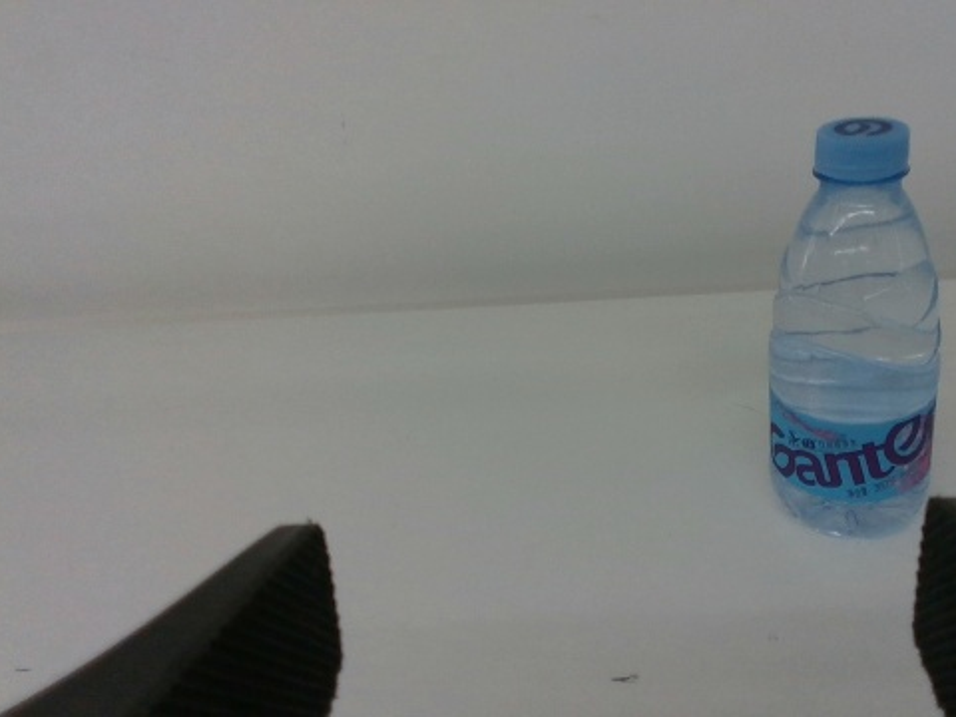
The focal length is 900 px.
Find the offset of the blue cap from the fingertip point, expressed in the gripper frame. Answer in millimeters. Roughly is fine. Answer in JSON. Use signs: + is right and up and forward.
Answer: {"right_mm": 85, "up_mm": 36, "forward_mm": 215}
Which way is the bottle from the fingertips, left or right, and how far (millimeters)? Roughly is fine. Answer in JSON. Count right as positive.
Answer: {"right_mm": 89}
How far forward must the end effector still travel before its fingertips come level with the bottle (millimeters)? Roughly is fine. Answer in JSON.
Answer: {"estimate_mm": 211}
